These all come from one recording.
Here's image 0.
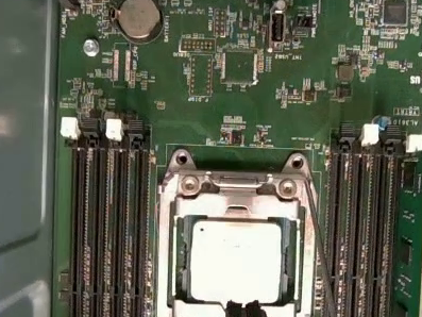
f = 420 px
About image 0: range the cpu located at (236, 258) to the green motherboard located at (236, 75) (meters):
0.089
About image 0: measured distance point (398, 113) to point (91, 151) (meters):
0.151
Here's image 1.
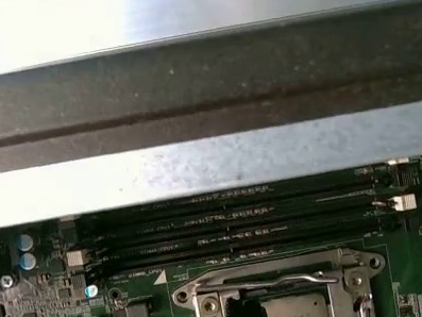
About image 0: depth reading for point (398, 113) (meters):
0.205
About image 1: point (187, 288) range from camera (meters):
0.203
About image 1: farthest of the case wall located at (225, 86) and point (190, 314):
point (190, 314)
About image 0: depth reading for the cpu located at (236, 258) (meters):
0.199
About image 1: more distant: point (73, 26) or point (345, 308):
point (73, 26)
